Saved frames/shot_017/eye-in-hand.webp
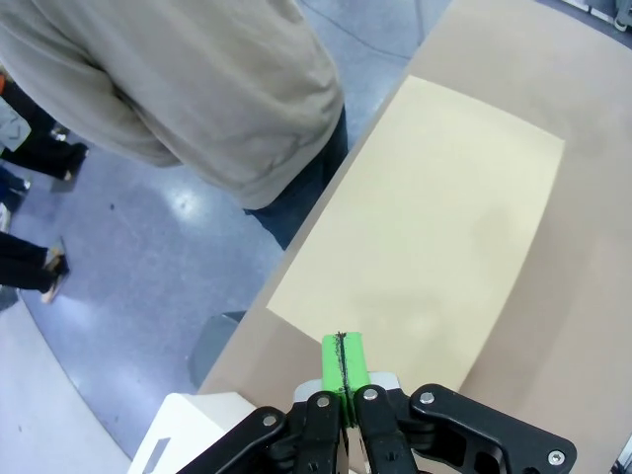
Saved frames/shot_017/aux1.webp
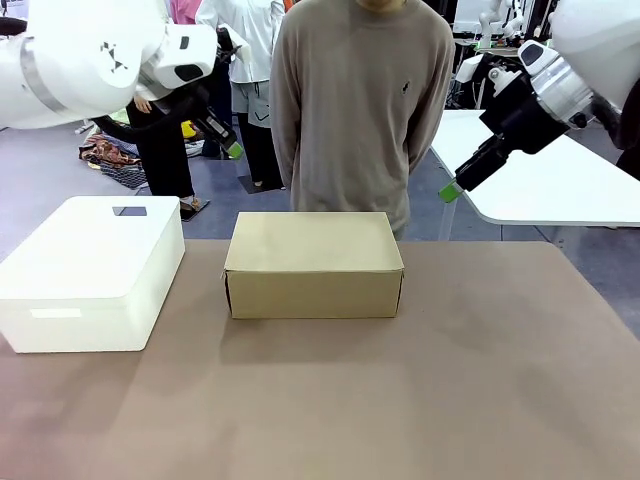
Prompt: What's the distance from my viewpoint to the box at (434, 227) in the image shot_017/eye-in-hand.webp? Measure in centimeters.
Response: 35.9 cm.

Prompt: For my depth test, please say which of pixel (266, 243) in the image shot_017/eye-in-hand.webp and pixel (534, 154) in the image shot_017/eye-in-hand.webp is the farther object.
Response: Pixel (266, 243) in the image shot_017/eye-in-hand.webp.

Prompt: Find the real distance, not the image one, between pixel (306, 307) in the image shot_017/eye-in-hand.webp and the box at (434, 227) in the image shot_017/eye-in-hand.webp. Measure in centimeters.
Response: 15.8 cm.

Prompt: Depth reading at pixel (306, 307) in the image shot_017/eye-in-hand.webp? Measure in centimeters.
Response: 37.2 cm.

